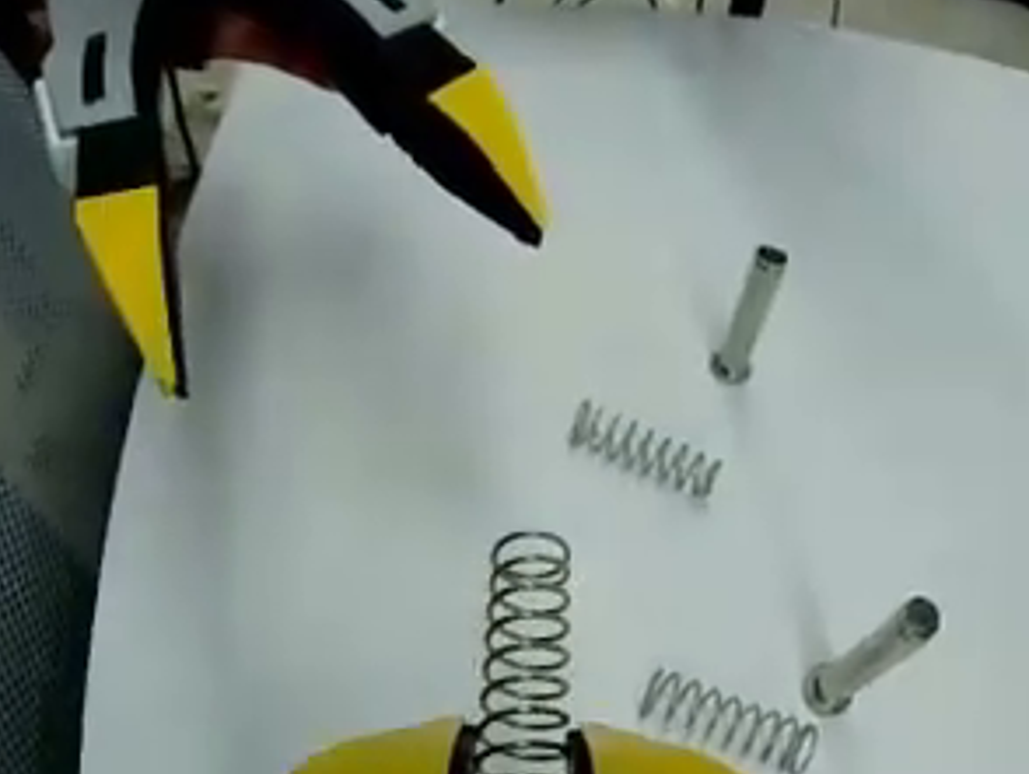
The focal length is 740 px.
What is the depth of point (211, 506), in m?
0.23
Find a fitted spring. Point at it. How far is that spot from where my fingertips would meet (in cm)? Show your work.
Where the fingertips would meet: at (527, 743), depth ≈ 12.5 cm
Fitted spring: at (603, 436), depth ≈ 25.4 cm
Forward = object depth - fingertip depth = 25.4 - 12.5 = 12.9 cm
Right of the fingertips ≈ 3.0 cm
Down from the fingertips ≈ -5.1 cm
Straight-line distance = sqrt(forward^2 + right^2 + down^2) = sqrt(12.9^2 + 3.0^2 + (-5.1)^2) = 14.2 cm
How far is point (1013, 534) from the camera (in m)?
0.23
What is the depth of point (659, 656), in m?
0.21
